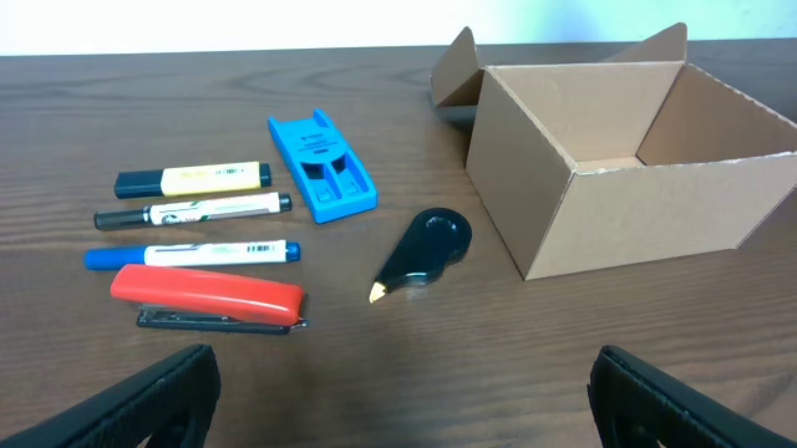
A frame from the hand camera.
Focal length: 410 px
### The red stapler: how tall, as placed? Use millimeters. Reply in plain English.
Its top is 37 mm up.

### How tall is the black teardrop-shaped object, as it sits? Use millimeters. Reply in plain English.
Its top is 18 mm up.

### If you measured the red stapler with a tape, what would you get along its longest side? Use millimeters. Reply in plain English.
105 mm.

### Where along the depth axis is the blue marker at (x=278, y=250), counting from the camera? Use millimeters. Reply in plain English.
Somewhere near 280 mm.

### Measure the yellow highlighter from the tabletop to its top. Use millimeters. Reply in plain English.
I'd say 17 mm.

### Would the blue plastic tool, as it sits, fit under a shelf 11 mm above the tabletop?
No

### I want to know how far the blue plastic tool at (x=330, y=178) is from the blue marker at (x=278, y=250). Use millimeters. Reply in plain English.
It comes to 79 mm.

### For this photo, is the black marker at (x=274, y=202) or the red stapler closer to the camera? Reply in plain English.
the red stapler

